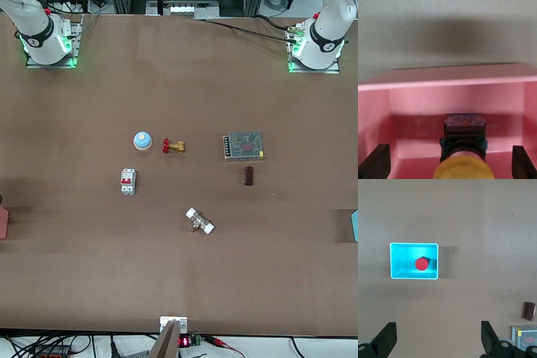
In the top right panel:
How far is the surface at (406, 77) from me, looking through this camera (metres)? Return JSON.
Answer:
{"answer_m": 0.149}
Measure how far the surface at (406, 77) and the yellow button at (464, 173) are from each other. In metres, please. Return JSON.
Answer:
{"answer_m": 0.074}
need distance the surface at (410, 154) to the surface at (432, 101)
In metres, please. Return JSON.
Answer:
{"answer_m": 0.062}
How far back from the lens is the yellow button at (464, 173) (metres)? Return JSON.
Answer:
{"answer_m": 0.127}
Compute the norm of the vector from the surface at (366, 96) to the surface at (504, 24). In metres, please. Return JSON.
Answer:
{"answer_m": 0.128}
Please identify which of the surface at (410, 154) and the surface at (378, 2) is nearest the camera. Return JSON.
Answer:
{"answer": "surface at (378, 2)"}
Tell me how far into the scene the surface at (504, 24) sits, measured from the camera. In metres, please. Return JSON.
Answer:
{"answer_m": 0.180}
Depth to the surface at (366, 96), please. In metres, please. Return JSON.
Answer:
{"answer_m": 0.158}
